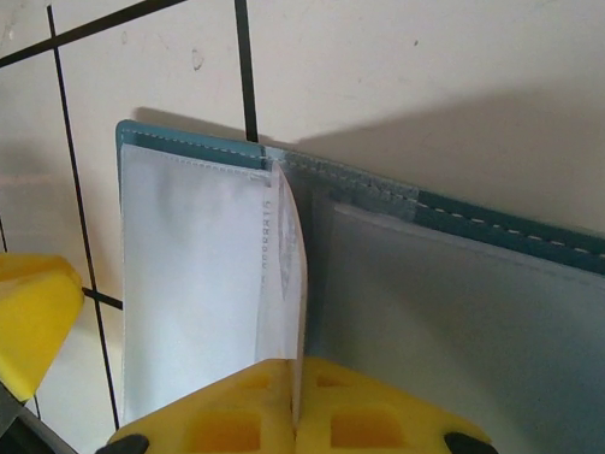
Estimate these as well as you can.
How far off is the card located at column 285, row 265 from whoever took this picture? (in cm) 10.8 cm
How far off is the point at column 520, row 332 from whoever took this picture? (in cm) 8.4 cm
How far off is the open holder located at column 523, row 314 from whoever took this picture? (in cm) 8.3 cm
